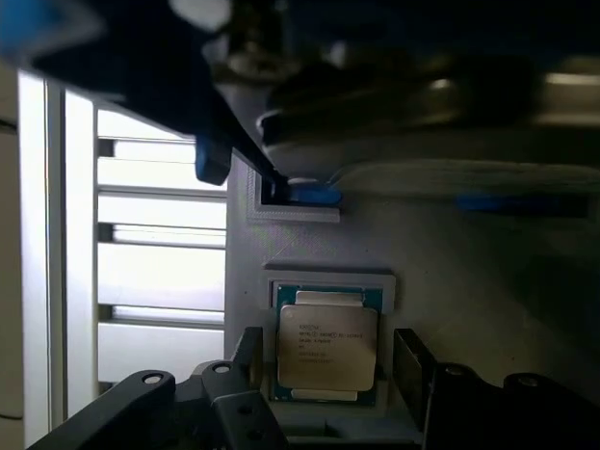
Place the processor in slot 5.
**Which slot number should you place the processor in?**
You should place the processor in slot 5.

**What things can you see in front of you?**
CPU, black gripper fingers, grey holder, slatted white panel

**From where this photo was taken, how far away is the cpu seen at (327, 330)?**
~15.7 cm.

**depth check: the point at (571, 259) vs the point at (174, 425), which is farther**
The point at (571, 259).

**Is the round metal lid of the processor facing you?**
The processor's metal lid is facing you, but it is roughly square rather than round.

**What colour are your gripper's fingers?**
Your gripper's fingers are black.

